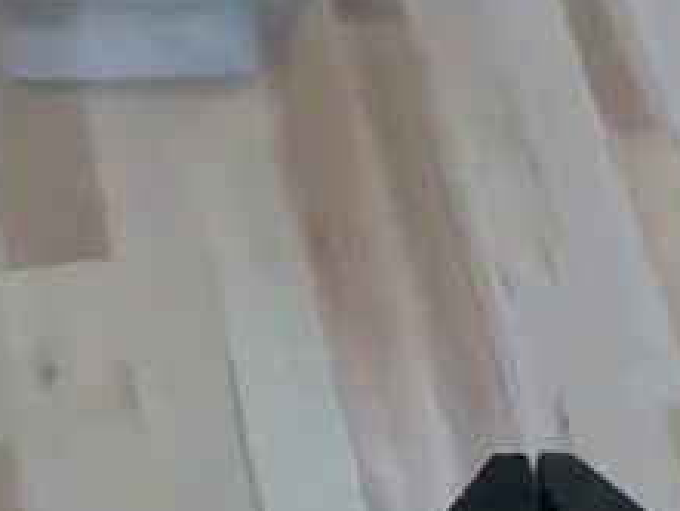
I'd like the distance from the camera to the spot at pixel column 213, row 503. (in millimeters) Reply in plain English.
The spot at pixel column 213, row 503 lies at roughly 427 mm from the camera.
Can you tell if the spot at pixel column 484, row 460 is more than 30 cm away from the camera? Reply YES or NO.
YES
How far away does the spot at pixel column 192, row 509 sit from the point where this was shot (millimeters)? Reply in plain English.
Relative to the camera, the spot at pixel column 192, row 509 sits at a depth of 425 mm.
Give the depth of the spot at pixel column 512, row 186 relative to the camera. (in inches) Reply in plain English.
The camera is separated from the spot at pixel column 512, row 186 by 20.4 in.
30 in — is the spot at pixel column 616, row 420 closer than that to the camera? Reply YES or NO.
YES
